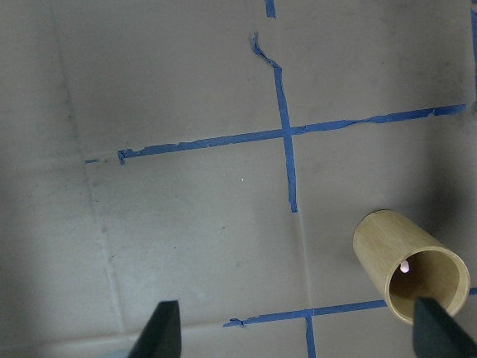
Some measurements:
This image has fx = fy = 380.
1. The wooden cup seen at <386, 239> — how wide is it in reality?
~8.2 cm
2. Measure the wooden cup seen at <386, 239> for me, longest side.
~14.1 cm
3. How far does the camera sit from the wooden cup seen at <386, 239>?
~40.4 cm
